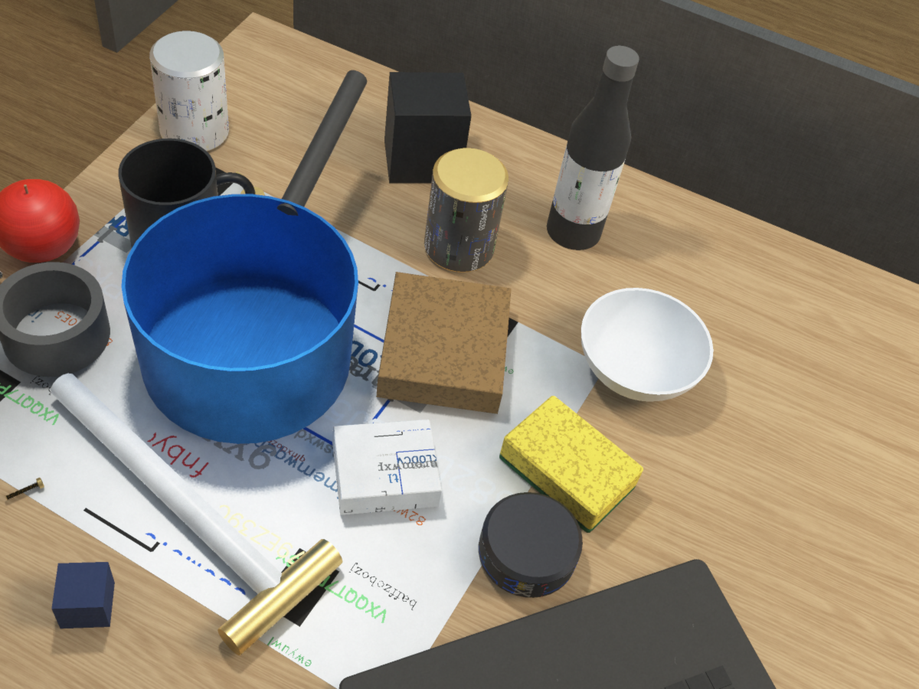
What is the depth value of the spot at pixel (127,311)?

91.3 cm

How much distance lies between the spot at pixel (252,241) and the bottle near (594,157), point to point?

33.9 cm

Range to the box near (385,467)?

94.9 cm

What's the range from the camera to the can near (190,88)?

111.9 cm

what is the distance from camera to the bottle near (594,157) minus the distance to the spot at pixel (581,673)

19.1 cm

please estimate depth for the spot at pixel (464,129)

114.9 cm

